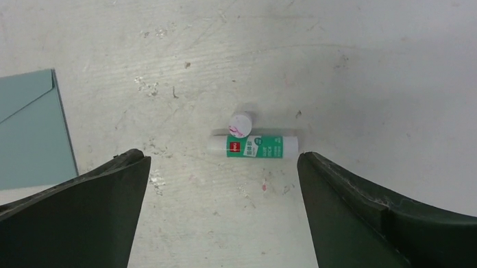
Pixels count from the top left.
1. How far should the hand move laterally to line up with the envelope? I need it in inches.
8.6 inches left
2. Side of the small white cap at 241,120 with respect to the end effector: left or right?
right
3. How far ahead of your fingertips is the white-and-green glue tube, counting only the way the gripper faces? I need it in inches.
around 2.5 inches
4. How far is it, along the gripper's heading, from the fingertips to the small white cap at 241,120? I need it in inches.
around 3.0 inches
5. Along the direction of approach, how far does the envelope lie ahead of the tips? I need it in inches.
around 3.5 inches
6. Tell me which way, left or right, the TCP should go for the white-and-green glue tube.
right
